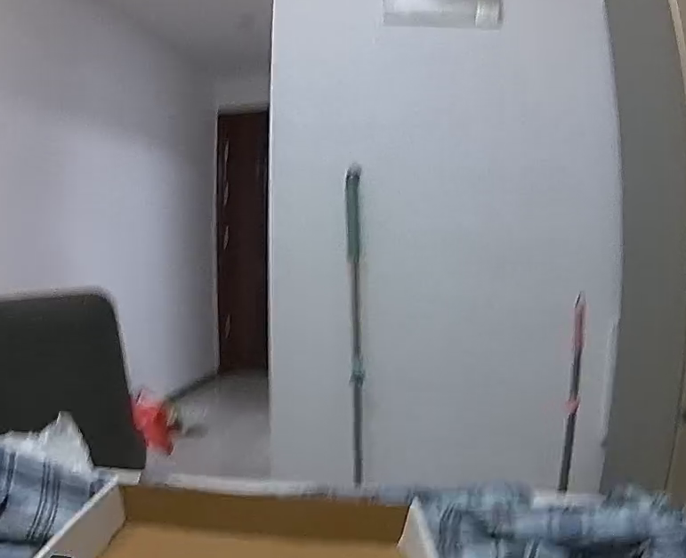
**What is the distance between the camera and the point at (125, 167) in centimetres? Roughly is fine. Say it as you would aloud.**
two hundred ninety-nine centimetres

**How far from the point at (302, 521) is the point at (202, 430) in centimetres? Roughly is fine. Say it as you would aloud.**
two hundred eighty centimetres

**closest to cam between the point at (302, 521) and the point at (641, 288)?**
the point at (302, 521)

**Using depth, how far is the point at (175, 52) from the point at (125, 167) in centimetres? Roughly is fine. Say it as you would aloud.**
one hundred thirteen centimetres

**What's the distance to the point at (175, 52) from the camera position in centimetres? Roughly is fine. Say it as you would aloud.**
three hundred fifty-five centimetres

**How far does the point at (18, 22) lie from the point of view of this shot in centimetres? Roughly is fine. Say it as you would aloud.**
one hundred ninety-six centimetres

